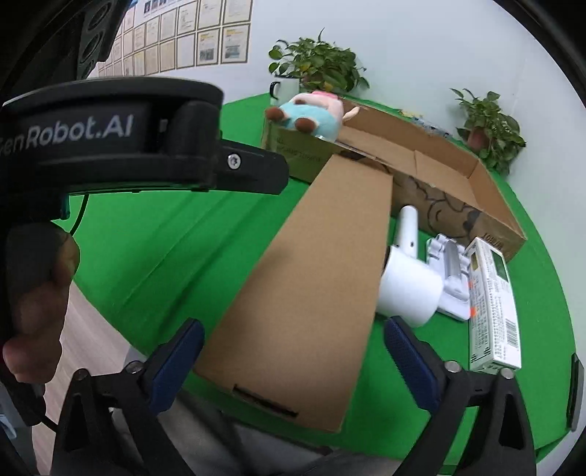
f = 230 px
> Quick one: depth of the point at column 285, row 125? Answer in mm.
271 millimeters
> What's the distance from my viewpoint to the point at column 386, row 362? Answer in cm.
16.7 centimeters
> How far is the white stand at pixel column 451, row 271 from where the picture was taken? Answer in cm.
21.5 centimeters
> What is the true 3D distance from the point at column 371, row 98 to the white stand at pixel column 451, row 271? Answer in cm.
126.3 centimeters
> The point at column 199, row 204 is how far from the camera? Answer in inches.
10.2 inches
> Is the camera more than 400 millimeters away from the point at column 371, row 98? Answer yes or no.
yes
